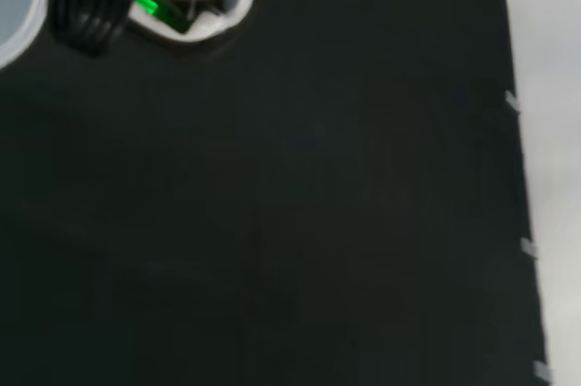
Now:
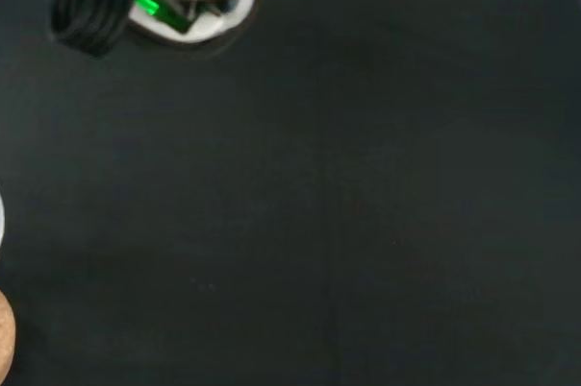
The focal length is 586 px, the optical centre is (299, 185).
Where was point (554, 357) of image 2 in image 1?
[422, 340]
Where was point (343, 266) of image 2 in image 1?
[276, 201]
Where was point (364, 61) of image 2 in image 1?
[337, 13]
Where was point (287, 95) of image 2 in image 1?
[264, 14]
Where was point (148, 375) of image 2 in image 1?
[67, 247]
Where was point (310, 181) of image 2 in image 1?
[266, 109]
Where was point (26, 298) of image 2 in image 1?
out of view
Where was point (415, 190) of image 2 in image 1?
[351, 153]
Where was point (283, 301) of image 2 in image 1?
[216, 215]
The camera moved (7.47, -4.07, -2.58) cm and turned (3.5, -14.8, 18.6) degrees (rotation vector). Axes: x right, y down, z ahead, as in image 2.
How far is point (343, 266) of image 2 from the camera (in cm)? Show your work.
Match in image 1: (276, 201)
Lens distortion: small
Corrected for the turn = (276, 201) rotated by (-3.5, 14.8, -18.6) degrees = (440, 219)
Disparity in x = 440 - 343 = 97 px
Pixels from centre = 440 - 299 = 141 px
Depth = (focal length × move right - pixels from centre × move ahead) / disparity = (586 × 7.47 - 141 × (-2.58)) / 97 = (4377.42 - (-363.78)) / 97 = 4741.2 / 97 = 48.9 cm
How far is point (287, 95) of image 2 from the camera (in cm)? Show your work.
Match in image 1: (264, 14)
Lens distortion: small
Corrected for the turn = (264, 14) rotated by (-3.5, 14.8, -18.6) degrees = (366, 46)
Disparity in x = 366 - 287 = 79 px
Pixels from centre = 366 - 299 = 67 px
Depth = (focal length × move right - pixels from centre × move ahead) / disparity = (586 × 7.47 - 67 × (-2.58)) / 79 = (4377.42 - (-172.86)) / 79 = 4550.28 / 79 = 57.6 cm
